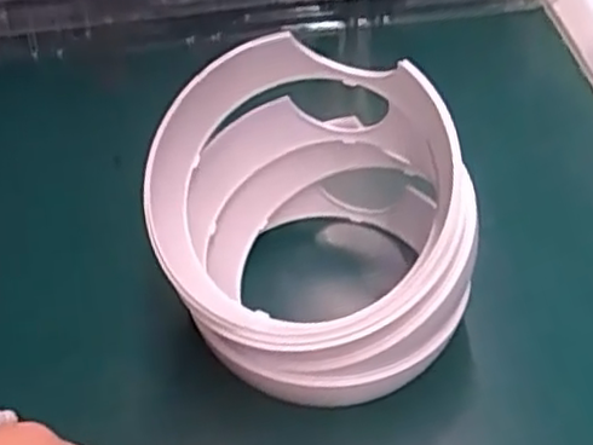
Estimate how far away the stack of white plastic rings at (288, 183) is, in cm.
31.8
